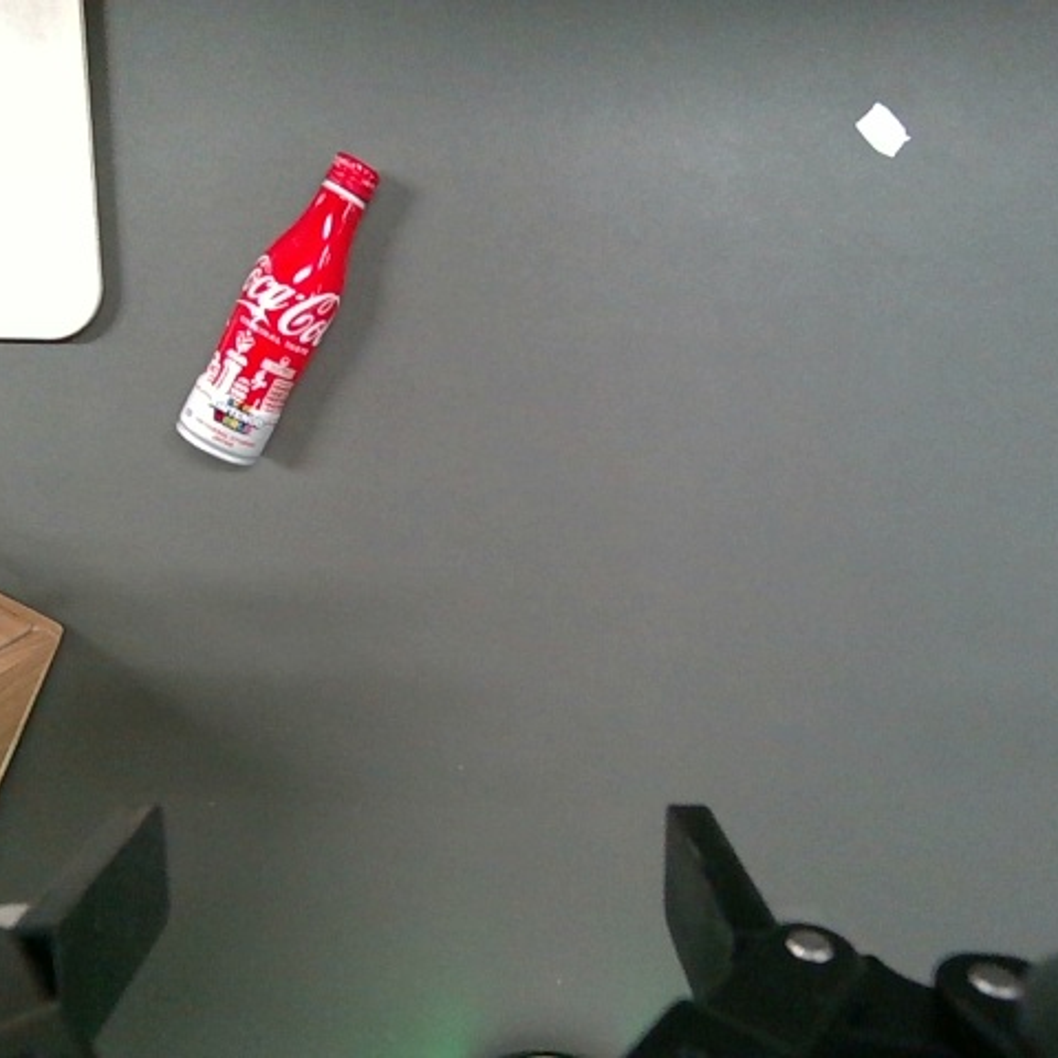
**How long would the coke bottle at pixel column 289, row 298 be if I held it up to a ruler?
[A] 3.7 in
[B] 7.3 in
[C] 1.9 in**
B

**The coke bottle at pixel column 289, row 298 — how wide is it in reality?
[A] 1.1 in
[B] 0.6 in
[C] 0.3 in
[D] 2.0 in**
D

**I want to know how far the coke bottle at pixel column 289, row 298 is from the camera.
[A] 8.6 in
[B] 18.5 in
[C] 4.0 in**
B

